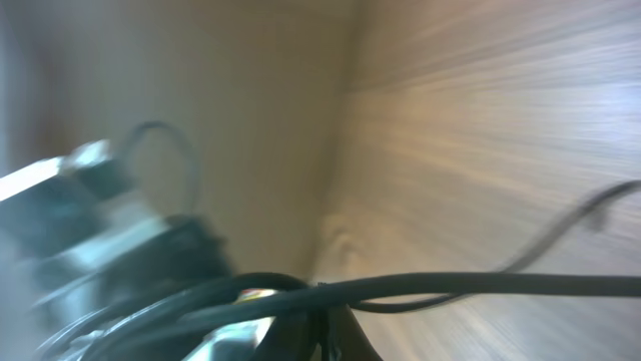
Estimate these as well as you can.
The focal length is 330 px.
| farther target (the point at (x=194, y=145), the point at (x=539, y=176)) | the point at (x=194, y=145) |
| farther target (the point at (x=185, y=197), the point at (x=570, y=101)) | the point at (x=185, y=197) |
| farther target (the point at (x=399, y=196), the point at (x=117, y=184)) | the point at (x=399, y=196) |
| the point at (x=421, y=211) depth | 46 cm |
